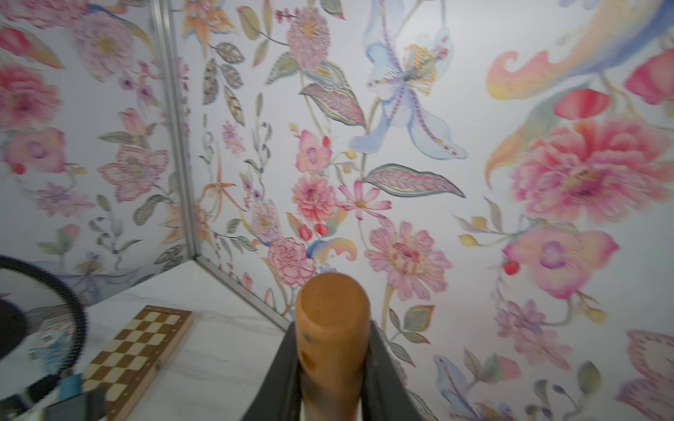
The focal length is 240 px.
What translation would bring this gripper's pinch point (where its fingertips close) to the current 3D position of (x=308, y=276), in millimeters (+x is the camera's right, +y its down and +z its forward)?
(-54, 123, 494)

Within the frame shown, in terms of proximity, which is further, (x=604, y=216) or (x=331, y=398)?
(x=604, y=216)

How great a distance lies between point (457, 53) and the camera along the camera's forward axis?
31.3 cm

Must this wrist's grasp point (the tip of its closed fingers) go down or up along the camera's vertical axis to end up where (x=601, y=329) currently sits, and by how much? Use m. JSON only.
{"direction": "down", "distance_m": 0.099}

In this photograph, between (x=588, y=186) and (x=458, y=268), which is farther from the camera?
(x=458, y=268)

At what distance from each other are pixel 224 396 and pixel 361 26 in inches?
26.67

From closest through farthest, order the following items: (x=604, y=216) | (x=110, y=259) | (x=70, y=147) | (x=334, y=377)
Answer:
(x=334, y=377), (x=604, y=216), (x=70, y=147), (x=110, y=259)

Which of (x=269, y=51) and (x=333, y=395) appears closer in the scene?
(x=333, y=395)

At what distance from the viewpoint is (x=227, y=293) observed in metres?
0.701

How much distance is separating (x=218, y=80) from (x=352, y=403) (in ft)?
2.261

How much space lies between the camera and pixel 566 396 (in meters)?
0.335

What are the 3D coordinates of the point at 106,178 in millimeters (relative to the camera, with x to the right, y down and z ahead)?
(-596, -59, 630)

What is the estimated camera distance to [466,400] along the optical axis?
1.402 ft

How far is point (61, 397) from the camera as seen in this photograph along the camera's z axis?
20.2 cm

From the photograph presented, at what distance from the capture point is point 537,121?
0.284m

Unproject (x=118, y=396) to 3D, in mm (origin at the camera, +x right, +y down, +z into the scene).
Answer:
(-380, 328, 424)

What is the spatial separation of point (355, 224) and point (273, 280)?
0.330m

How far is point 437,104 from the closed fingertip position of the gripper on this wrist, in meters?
0.344

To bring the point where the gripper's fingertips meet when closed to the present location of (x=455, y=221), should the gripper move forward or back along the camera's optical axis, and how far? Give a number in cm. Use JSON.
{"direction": "forward", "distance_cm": 27.1}

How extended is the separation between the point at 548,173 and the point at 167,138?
0.894m

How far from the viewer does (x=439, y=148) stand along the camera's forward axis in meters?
0.354

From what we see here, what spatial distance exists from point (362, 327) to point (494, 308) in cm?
40.6

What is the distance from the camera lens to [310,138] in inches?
19.02

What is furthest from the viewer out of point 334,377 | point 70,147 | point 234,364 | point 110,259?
point 110,259

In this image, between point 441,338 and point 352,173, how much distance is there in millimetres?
325

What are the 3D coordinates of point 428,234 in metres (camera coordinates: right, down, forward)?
(0.166, 0.050, 0.394)

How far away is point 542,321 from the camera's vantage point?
1.085 feet
